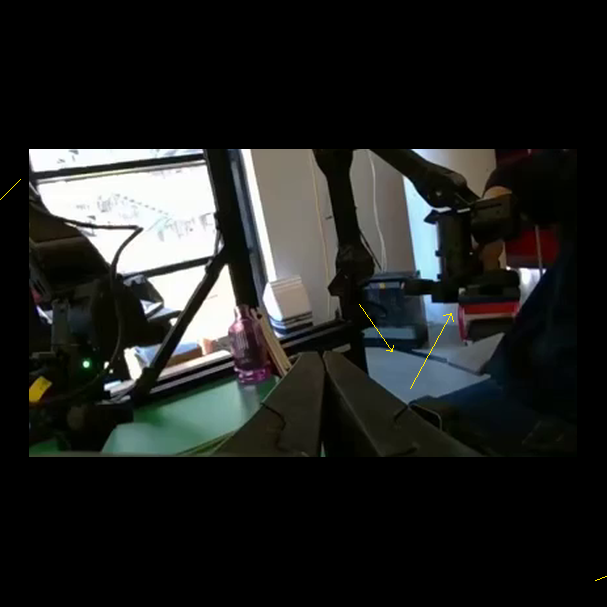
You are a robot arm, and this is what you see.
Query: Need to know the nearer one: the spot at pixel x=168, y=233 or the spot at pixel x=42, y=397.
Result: spot at pixel x=42, y=397
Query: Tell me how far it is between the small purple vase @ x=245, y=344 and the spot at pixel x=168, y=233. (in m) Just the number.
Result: 2.92
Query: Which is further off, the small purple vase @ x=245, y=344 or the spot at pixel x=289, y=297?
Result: spot at pixel x=289, y=297
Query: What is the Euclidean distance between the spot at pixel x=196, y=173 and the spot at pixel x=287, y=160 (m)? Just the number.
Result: 0.77
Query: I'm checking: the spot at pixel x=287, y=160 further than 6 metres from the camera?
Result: no
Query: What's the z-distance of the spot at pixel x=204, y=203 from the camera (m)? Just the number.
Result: 3.51
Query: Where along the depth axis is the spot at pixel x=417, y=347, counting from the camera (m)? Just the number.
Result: 3.53
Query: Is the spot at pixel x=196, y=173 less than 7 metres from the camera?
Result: yes
